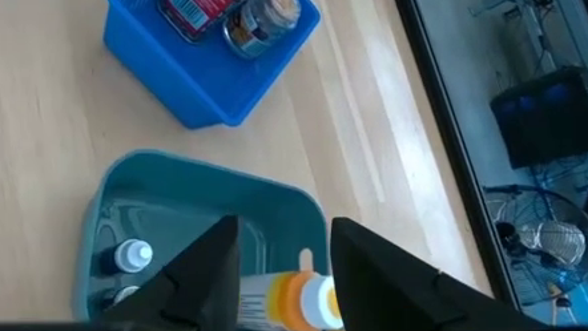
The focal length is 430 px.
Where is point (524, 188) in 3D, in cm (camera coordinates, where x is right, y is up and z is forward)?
(94.6, -9.3, 188.6)

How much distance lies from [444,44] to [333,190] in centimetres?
247.3

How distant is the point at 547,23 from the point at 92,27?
3283mm

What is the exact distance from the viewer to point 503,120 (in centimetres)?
277.6

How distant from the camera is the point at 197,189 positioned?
27.1 centimetres

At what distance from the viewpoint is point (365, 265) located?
0.278ft

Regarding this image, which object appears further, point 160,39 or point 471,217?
point 471,217

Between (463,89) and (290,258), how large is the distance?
253.4 centimetres

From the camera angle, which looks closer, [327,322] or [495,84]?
[327,322]

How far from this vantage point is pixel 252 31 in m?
0.337

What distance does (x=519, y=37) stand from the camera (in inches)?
125.53

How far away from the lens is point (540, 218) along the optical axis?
1.743 meters

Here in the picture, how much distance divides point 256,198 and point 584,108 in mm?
2718

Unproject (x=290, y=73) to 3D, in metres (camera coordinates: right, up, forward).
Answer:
(-0.004, 0.086, 0.407)

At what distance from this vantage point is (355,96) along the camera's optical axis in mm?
464

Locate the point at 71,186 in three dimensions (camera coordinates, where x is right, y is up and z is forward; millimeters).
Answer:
(-134, -13, 248)

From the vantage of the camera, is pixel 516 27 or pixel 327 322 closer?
pixel 327 322

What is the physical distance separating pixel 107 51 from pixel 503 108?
2861 millimetres

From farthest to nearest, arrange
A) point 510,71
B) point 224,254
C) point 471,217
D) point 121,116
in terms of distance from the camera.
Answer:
point 510,71, point 471,217, point 121,116, point 224,254

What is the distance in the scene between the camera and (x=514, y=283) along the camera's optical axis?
542 millimetres

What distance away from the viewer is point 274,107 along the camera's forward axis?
381 mm

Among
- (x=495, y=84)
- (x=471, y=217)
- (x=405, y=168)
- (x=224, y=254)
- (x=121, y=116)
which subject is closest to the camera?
(x=224, y=254)

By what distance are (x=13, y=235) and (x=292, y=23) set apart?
0.783 feet
